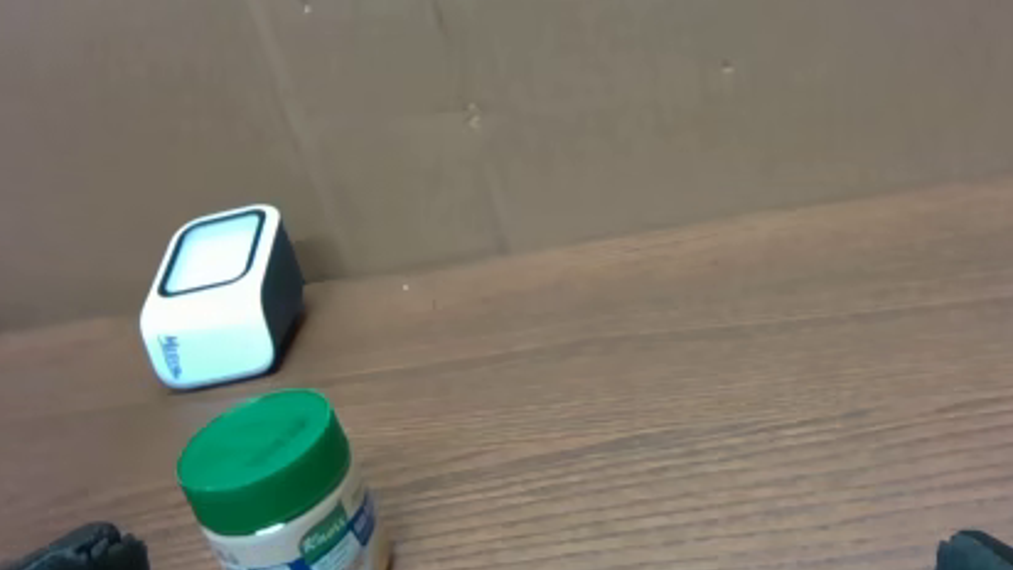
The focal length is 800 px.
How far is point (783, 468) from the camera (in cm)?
36.2
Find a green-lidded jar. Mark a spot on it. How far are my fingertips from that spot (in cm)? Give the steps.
Where the fingertips would meet: at (551, 569), depth ≈ 9.5 cm
Green-lidded jar: at (274, 487), depth ≈ 30.3 cm
Ahead = object depth - fingertip depth = 30.3 - 9.5 = 20.8 cm
Right of the fingertips ≈ -10.6 cm
Down from the fingertips ≈ 4.6 cm
Distance = sqrt(ahead^2 + right^2 + down^2) = sqrt(20.8^2 + (-10.6)^2 + 4.6^2) = 23.8 cm
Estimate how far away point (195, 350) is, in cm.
54.9
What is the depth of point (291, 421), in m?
0.332
